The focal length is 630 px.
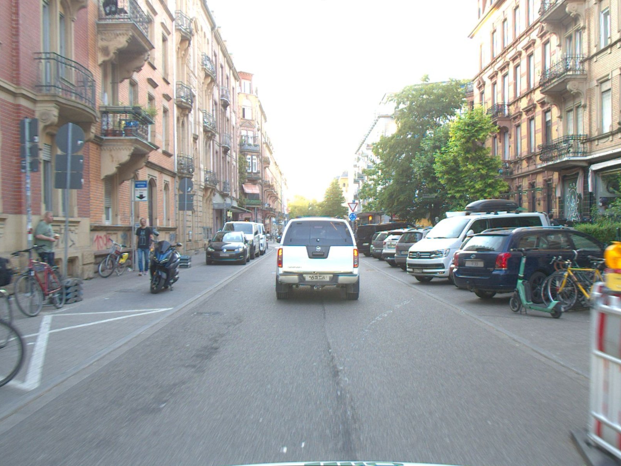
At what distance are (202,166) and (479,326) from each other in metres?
31.6

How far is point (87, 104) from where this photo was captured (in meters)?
18.8

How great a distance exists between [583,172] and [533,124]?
8019 mm

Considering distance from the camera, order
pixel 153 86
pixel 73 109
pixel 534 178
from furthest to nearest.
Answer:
pixel 534 178
pixel 153 86
pixel 73 109

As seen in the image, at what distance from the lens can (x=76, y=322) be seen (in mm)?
10126

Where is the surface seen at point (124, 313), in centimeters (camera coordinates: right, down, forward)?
(-333, 137, 1126)

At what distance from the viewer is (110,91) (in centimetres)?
2120

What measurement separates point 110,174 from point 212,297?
7.96 metres

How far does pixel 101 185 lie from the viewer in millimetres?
20125

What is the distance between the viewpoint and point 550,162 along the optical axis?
30834mm

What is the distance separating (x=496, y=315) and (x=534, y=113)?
91.4ft

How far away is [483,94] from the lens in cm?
4713

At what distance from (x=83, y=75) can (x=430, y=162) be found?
28.7 meters

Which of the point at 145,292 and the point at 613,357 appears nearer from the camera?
the point at 613,357

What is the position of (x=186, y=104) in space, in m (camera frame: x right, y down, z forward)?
(-6.54, -6.45, 33.02)

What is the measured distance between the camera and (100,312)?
11371mm

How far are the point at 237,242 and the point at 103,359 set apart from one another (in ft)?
68.1

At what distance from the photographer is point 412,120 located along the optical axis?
46.9 metres

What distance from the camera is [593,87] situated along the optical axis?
28.7 meters

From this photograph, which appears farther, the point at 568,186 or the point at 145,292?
the point at 568,186

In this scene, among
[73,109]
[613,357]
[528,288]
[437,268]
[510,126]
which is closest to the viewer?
[613,357]

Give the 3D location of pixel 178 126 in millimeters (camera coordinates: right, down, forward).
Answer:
(-7062, -5428, 33605)

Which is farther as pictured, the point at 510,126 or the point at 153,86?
the point at 510,126
